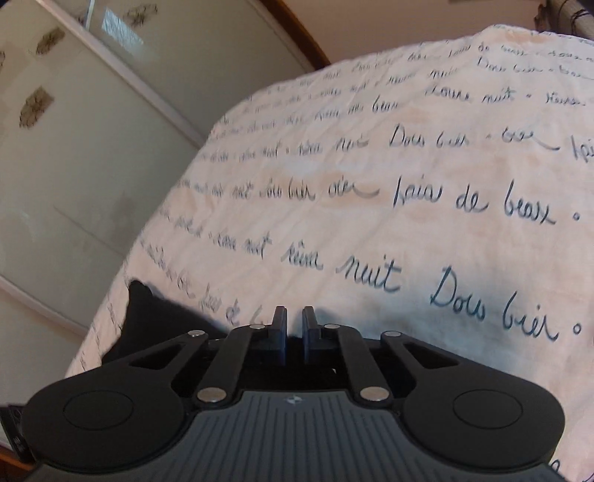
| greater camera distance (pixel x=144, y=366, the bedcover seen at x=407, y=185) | The bedcover seen at x=407, y=185. |
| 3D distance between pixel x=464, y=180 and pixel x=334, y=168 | 0.125 meters. |
